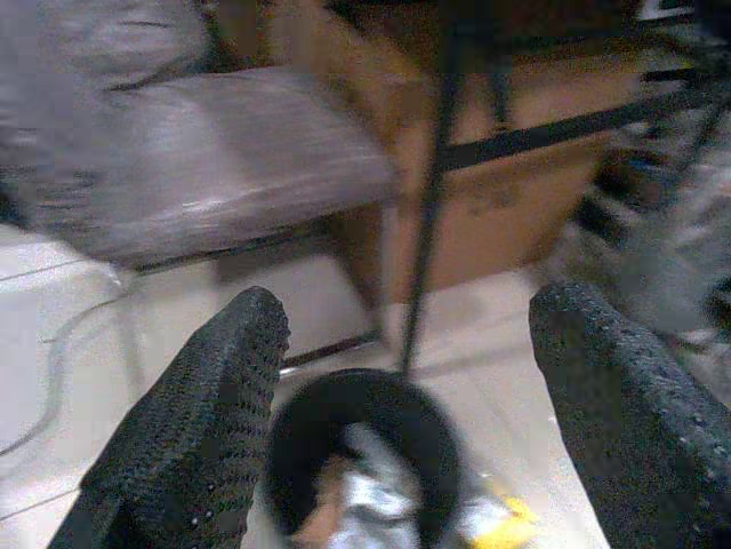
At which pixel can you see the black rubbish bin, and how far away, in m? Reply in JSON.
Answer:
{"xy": [366, 458], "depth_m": 0.695}

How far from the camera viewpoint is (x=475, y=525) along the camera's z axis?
0.720 m

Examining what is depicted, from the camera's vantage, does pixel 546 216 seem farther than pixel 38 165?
Yes

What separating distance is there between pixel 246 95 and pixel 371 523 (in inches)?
28.10

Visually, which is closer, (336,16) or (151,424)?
(151,424)

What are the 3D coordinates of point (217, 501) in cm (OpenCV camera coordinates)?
(-2.1, 3.2, 6.6)

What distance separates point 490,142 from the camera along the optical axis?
0.579 metres

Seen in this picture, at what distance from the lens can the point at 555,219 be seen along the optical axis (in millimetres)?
1042

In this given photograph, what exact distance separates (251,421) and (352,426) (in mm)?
657

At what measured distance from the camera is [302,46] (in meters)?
0.992

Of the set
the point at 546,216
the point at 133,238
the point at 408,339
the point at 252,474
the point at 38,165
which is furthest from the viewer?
the point at 546,216

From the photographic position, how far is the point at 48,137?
0.500 meters

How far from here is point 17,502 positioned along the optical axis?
0.751 metres

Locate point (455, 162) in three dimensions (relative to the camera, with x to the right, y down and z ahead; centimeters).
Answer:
(10.9, -13.9, 57.0)

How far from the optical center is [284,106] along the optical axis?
0.794 meters

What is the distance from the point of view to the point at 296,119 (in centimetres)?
76.4

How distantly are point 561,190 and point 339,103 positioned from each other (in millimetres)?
497

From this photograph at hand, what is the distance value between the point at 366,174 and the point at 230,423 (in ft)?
2.009
